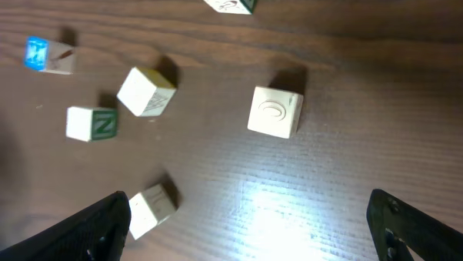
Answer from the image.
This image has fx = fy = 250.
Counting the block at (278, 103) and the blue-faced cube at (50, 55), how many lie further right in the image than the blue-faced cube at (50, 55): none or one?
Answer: One
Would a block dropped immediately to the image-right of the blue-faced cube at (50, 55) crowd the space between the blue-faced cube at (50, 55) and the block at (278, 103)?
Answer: Yes
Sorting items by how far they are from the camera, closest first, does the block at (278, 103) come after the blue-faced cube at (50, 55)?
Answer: No
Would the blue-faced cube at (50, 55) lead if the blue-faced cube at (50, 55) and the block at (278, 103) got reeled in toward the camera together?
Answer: No
